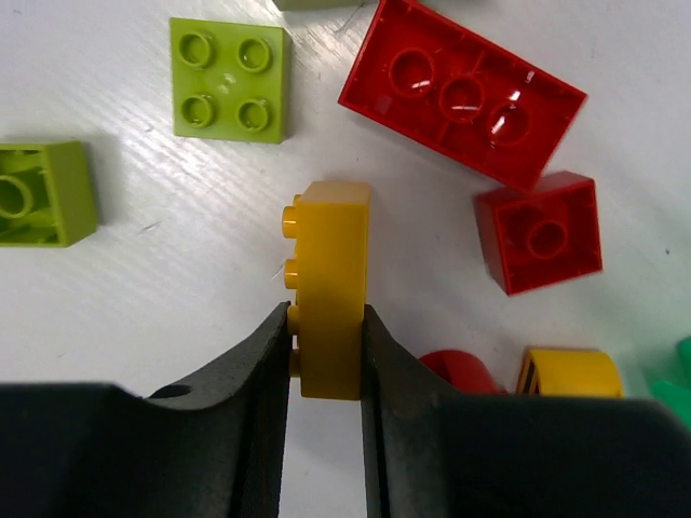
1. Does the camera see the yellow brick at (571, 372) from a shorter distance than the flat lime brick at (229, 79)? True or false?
False.
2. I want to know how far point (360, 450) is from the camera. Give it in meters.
Approximately 0.189 m.
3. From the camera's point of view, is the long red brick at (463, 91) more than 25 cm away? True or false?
False.
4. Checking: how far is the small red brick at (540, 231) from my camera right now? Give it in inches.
Approximately 5.3 in.
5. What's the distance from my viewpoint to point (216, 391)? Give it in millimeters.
Approximately 75 mm.
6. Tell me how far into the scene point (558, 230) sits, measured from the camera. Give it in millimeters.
Approximately 131 mm.
